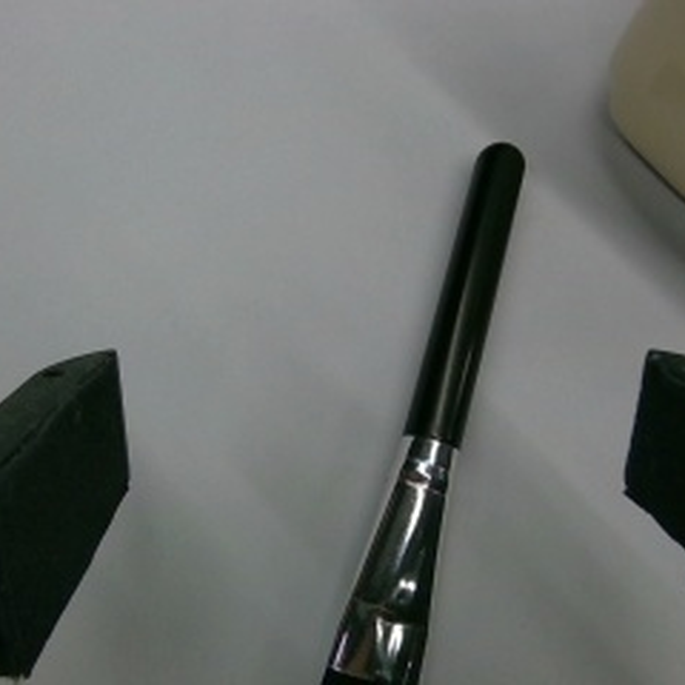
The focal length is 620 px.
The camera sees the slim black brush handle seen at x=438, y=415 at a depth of 13 centimetres.
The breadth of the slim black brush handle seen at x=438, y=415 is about 1 centimetre.
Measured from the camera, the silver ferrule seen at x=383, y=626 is 11 centimetres away.
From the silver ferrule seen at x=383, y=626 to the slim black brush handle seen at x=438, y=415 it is 4 centimetres.
